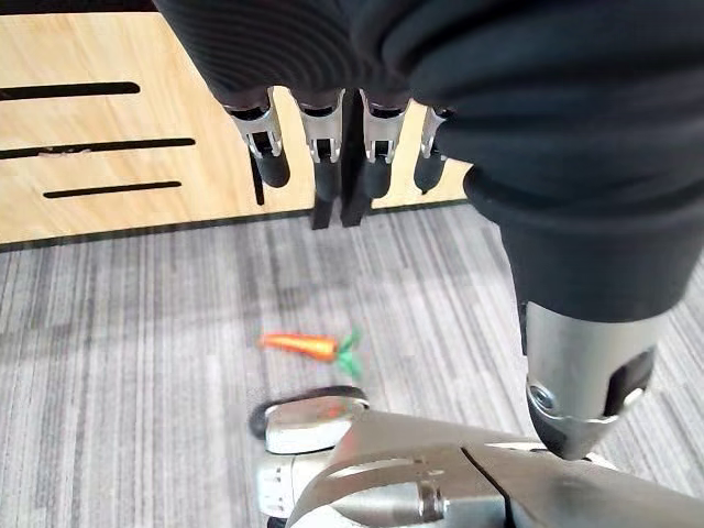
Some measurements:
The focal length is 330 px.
What is the distance between the surface at (476, 329) and the grey floor at (132, 330), measured point to point?
Answer: about 0.713 m
Does the surface at (294, 299) or the surface at (241, 472) sit farther from the camera?
Answer: the surface at (294, 299)
Which is the more faraway one, the grey floor at (132, 330) or the surface at (513, 176)?
Answer: the grey floor at (132, 330)
depth from camera for the surface at (201, 215)
Answer: about 0.664 m
Compute the depth of the surface at (476, 329) in camera coordinates.
Answer: about 0.753 m
distance from camera to the surface at (332, 312)?
Answer: about 0.718 m
Give me the depth of the surface at (238, 230).
Answer: about 0.770 m
